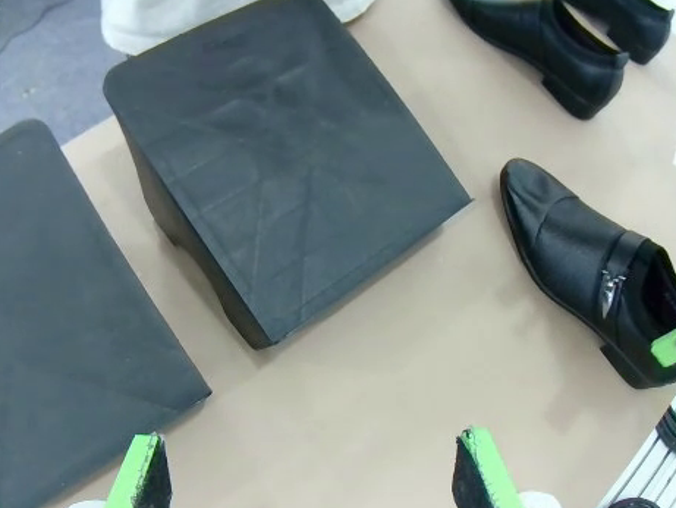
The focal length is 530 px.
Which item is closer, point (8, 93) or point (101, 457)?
point (101, 457)

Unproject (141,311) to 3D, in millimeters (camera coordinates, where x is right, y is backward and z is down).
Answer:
(-136, -348, 39)

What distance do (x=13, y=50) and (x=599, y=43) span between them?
186.7 centimetres

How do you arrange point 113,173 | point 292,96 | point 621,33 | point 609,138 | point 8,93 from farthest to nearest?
1. point 8,93
2. point 621,33
3. point 609,138
4. point 113,173
5. point 292,96

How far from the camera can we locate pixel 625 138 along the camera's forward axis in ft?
1.995

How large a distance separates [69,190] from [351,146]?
222 mm

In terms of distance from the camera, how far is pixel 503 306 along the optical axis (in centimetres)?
48.1

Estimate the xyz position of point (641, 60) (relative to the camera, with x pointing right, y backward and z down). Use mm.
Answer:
(462, -678, -298)

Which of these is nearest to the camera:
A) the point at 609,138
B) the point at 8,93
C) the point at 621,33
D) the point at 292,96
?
the point at 292,96

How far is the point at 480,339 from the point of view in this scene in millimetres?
463

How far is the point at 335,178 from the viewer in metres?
0.417

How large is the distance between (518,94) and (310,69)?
0.971 feet

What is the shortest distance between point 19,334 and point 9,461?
91mm

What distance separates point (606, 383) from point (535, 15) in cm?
41.5

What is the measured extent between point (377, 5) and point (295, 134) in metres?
0.316

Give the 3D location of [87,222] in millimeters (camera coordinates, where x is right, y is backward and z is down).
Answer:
(-177, -347, -25)

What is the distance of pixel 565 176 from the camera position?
1.834 feet

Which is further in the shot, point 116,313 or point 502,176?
point 502,176

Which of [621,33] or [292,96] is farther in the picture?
[621,33]

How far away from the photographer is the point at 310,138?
1.371 feet

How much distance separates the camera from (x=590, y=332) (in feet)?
1.591

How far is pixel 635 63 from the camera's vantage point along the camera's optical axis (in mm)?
686

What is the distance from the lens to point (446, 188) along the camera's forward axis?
445 millimetres
